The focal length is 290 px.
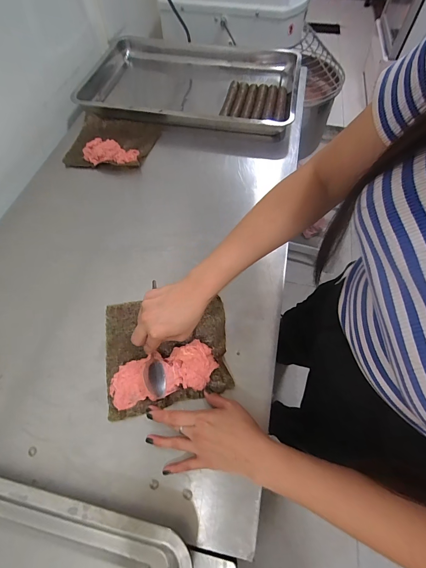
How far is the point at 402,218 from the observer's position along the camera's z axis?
191 mm

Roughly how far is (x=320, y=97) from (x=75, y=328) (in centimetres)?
121.3

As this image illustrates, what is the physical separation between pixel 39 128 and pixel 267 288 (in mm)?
718

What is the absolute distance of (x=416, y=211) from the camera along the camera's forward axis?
0.18 m

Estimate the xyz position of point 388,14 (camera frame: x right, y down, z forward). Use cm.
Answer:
(115.5, -177.5, 191.4)

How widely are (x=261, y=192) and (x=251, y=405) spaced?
44.9cm

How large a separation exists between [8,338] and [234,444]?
411 mm

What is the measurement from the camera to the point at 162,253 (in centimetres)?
57.0

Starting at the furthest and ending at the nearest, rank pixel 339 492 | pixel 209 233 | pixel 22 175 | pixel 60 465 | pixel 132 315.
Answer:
pixel 22 175 > pixel 209 233 > pixel 132 315 > pixel 60 465 > pixel 339 492

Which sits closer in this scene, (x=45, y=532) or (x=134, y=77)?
(x=45, y=532)

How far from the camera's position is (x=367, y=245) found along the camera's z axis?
8.79 inches

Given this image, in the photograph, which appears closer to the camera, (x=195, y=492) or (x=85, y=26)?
(x=195, y=492)

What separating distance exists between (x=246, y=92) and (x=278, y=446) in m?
0.87

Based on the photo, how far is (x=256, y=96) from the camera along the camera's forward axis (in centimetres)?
81.0

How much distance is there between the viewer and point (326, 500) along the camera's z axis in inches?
11.51

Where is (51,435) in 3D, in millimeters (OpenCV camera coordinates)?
(-231, 217, 415)

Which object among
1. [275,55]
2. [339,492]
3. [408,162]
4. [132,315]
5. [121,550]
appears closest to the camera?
[408,162]

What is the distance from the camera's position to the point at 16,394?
44.6cm

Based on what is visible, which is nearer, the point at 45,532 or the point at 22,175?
the point at 45,532

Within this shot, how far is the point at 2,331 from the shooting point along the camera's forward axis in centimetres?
49.6

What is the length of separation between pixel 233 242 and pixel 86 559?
1.385 ft

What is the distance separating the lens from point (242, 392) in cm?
44.1

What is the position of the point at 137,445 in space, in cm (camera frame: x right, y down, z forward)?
(-10.5, 22.5, 40.4)
